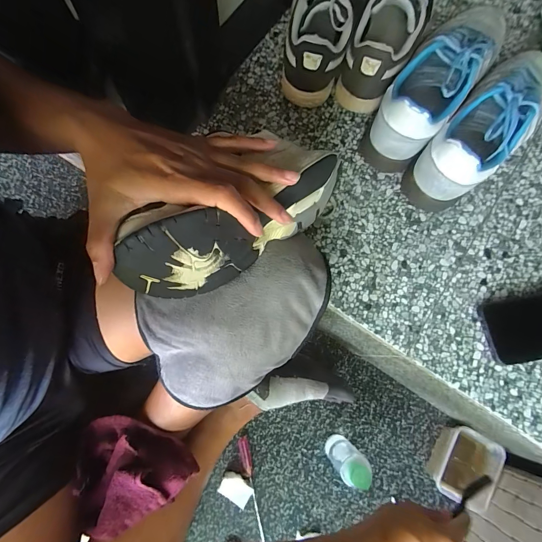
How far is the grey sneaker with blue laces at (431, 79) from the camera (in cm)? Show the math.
Edges: (496, 7), (369, 164)
Real span ≈ 26.9 cm
Span in the image = √((496 − 369)² + (164 − 7)²) = 202 px
Focal length ≈ 320 px
Depth = focal length × real span / span in the image = 320 × 26.9 / 202 = 42.6 cm
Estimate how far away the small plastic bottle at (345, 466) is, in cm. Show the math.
Edges: (329, 436), (369, 489)
Real span ≈ 9.9 cm
Span in the image = √((369 − 329)² + (489 − 436)²) = 66 px
Depth = focal length × real span / span in the image = 320 × 9.9 / 66 = 48.0 cm
